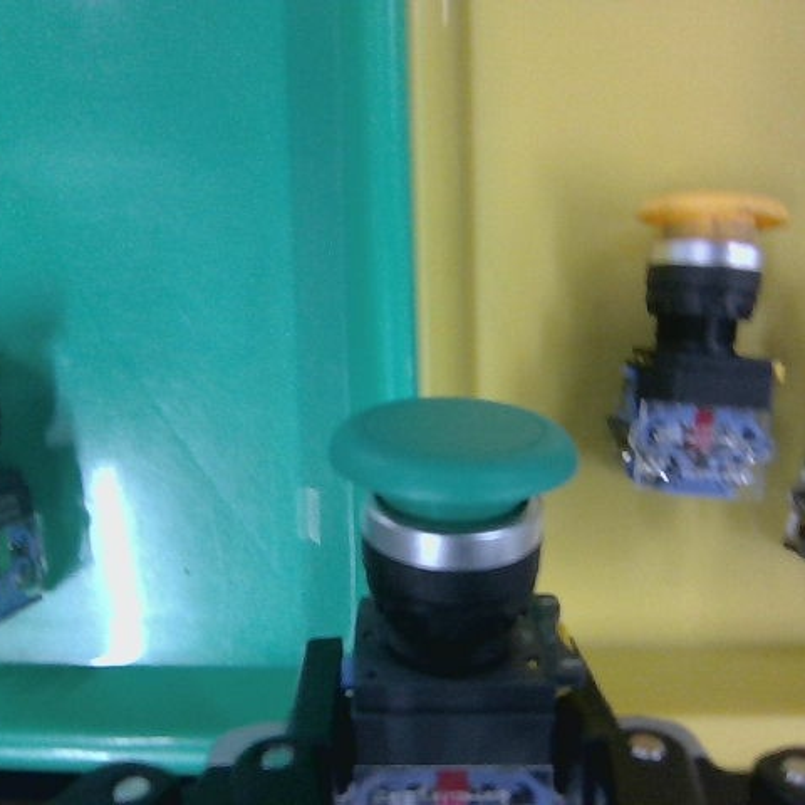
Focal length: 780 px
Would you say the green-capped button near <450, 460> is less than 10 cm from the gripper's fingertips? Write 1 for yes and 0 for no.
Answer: 1
